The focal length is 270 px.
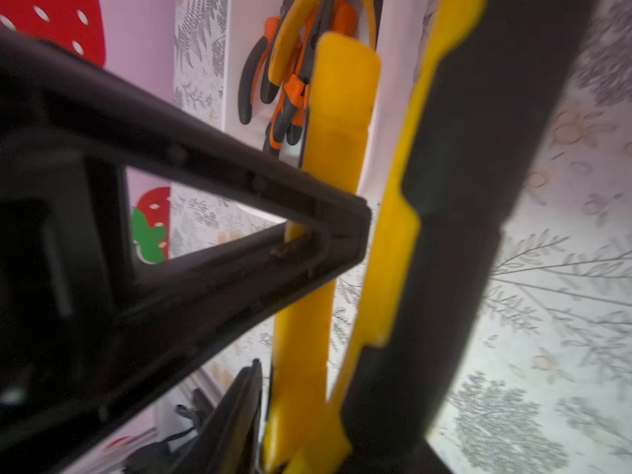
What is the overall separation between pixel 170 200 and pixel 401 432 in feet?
2.074

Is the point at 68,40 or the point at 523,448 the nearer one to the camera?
the point at 523,448

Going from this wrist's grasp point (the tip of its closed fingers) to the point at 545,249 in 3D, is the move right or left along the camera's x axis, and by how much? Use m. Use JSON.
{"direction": "right", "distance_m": 0.132}

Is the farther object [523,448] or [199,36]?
[199,36]

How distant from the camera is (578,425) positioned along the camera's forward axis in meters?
0.151

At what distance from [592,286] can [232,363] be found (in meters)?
0.403

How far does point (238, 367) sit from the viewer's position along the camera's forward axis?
39.0cm

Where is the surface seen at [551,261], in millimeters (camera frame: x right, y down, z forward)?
(130, 13, 153)

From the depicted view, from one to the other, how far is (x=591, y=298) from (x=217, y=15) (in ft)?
1.560

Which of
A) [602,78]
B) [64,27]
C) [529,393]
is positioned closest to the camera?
[602,78]

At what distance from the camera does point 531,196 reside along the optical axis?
6.15 inches

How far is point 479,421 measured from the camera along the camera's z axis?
0.182 metres

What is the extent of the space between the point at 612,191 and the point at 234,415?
0.191 m

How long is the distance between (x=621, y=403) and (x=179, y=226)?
0.562 metres

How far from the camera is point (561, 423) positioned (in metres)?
0.155

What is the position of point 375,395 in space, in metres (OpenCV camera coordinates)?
(0.012, 0.031, 0.056)

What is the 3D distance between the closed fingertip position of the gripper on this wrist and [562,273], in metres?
0.150

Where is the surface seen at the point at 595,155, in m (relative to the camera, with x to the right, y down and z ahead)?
(0.141, -0.039, 0.138)

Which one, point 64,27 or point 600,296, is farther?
point 64,27

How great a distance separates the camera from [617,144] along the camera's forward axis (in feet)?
0.437

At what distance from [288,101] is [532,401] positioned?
0.266m

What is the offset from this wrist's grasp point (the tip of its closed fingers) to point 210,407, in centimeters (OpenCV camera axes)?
(-17.9, 22.4, 35.8)

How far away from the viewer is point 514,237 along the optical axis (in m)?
0.163

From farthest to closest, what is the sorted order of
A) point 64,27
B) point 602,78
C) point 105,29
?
point 105,29
point 64,27
point 602,78

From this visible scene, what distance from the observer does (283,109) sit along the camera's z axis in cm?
24.2

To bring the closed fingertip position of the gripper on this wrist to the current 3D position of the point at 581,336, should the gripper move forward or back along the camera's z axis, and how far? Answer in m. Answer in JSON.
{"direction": "forward", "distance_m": 0.051}

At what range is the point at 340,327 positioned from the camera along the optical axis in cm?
25.6
